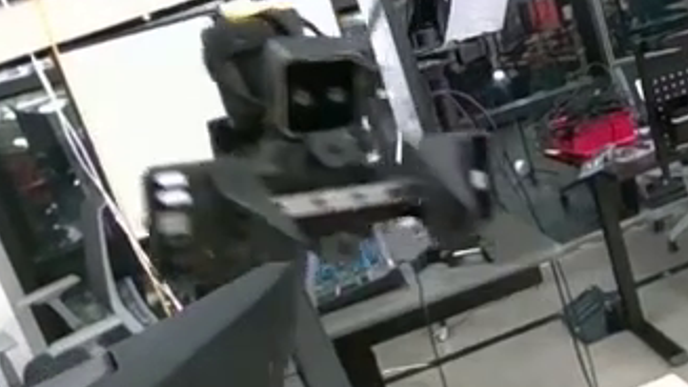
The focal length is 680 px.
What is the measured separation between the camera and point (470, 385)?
2.806m

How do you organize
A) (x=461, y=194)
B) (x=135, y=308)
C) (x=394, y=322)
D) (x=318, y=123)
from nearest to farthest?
(x=461, y=194) < (x=318, y=123) < (x=394, y=322) < (x=135, y=308)

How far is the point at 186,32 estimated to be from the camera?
329.4cm

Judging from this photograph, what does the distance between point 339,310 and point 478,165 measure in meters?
0.799

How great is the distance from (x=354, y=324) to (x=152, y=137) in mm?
2463

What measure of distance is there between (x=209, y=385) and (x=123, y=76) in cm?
340.8

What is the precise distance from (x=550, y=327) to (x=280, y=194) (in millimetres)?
2910

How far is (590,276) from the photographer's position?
10.832ft

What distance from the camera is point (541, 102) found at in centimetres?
360.7

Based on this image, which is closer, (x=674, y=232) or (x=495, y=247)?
(x=495, y=247)

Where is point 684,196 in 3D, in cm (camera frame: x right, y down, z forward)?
(189.2, 2.1, 350.8)

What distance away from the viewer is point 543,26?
3.539m

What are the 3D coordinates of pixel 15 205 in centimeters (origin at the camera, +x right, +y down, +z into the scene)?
(-152.6, 5.0, 361.8)

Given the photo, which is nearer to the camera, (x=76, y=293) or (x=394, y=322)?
(x=394, y=322)

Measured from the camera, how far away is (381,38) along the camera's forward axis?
1.258m

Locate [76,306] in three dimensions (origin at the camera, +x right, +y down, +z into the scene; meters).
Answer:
(-1.157, 0.498, 3.342)

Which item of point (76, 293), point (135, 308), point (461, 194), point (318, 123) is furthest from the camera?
point (76, 293)

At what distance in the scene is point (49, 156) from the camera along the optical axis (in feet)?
11.811

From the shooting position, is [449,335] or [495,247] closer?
[495,247]

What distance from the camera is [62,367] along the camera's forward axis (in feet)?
9.407

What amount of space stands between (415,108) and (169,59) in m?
2.351

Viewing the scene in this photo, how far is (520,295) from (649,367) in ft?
3.534

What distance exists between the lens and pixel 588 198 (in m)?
3.723
